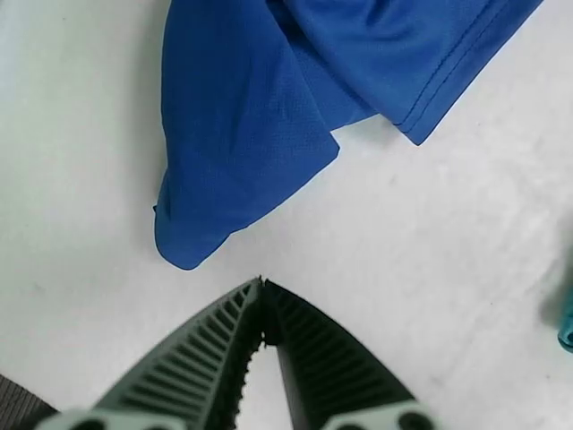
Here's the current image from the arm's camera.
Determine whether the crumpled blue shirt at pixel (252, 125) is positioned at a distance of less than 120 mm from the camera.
Nope.
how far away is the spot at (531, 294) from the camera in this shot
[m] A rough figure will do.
Around 0.22 m.
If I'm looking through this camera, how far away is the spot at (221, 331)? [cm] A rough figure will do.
Around 10 cm.
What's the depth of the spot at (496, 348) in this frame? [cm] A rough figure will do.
Around 23 cm.
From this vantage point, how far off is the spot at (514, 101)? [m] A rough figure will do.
Around 0.21 m.
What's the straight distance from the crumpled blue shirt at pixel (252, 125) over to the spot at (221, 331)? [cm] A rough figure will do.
Around 11 cm.
